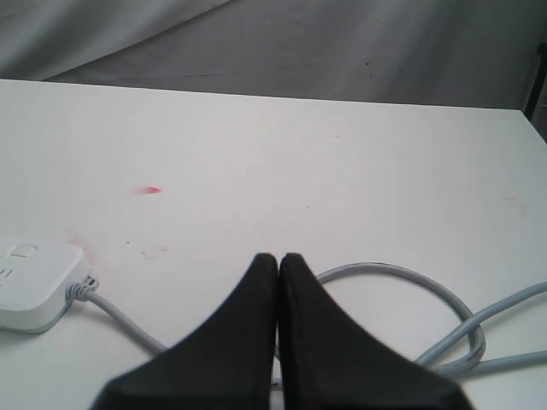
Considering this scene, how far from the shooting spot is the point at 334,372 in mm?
60

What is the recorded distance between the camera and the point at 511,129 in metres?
0.596

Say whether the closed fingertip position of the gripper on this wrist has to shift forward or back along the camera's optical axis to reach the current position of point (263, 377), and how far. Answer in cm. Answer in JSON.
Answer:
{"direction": "back", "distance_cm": 6.2}

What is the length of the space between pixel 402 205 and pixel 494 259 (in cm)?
10.0

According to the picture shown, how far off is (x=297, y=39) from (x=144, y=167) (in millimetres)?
770

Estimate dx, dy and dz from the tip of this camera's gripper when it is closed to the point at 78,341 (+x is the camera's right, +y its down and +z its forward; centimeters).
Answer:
(-14.1, 7.6, 18.4)

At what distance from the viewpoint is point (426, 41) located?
3.634ft

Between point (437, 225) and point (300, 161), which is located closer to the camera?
point (437, 225)

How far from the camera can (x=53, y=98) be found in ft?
2.190

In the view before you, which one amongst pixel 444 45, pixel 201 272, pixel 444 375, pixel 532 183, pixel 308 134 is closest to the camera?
pixel 444 375

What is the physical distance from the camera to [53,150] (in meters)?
0.531

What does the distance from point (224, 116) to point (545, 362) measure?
476 mm

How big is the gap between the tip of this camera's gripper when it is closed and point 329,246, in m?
0.278

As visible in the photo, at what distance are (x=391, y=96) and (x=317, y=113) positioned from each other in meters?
0.636

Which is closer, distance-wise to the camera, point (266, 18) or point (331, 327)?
point (331, 327)

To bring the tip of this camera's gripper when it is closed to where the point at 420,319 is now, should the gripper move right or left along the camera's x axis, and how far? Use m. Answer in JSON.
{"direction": "right", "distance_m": 0.112}

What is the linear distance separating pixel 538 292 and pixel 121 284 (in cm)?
33.9

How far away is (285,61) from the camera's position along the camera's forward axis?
3.846ft

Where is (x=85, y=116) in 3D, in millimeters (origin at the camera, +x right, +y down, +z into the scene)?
(-271, -103, 613)

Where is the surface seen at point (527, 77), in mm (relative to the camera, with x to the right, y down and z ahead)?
(674, -292, 1124)

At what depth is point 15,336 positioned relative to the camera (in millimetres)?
307

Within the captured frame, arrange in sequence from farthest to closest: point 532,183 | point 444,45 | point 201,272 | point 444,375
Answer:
point 444,45
point 532,183
point 201,272
point 444,375

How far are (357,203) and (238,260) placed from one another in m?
0.148

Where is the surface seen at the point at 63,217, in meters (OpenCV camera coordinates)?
(-0.208, 0.030, 0.423)

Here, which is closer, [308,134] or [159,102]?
[308,134]

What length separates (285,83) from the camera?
47.44 inches

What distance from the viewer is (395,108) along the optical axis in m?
0.649
